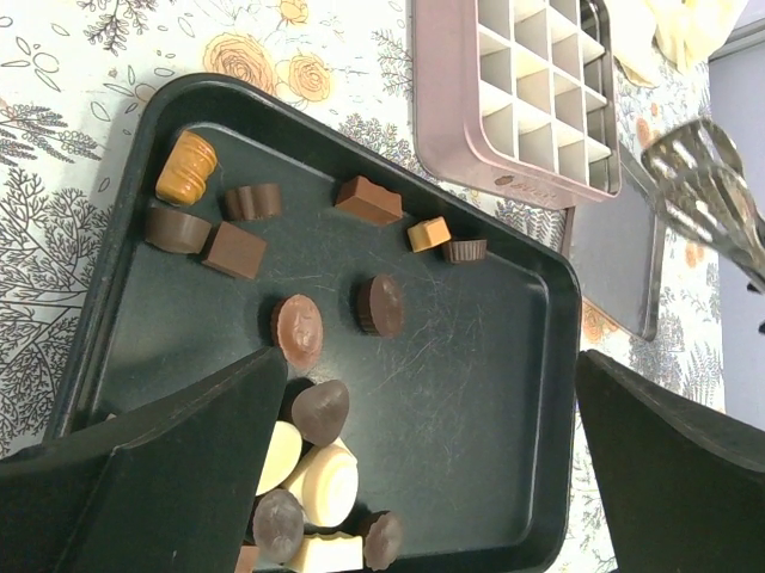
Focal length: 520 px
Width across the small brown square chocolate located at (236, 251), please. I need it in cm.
2.3 cm
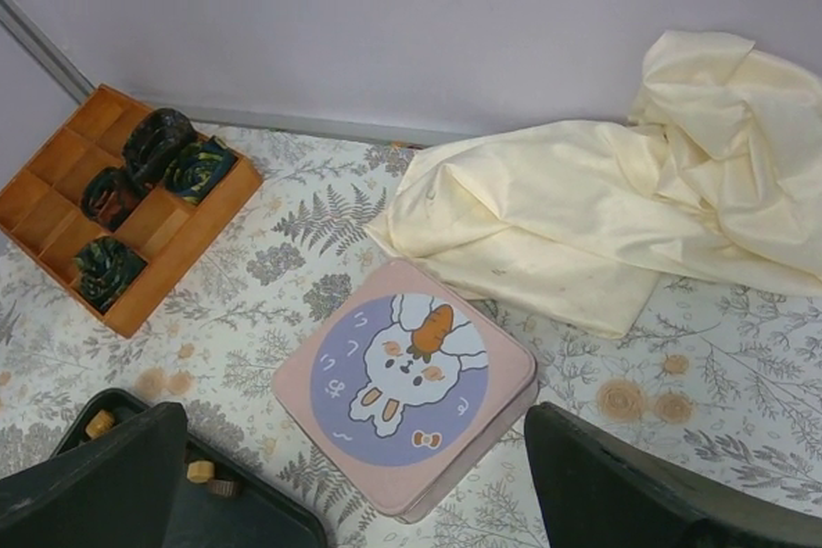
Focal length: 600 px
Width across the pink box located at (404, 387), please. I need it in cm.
19.0 cm
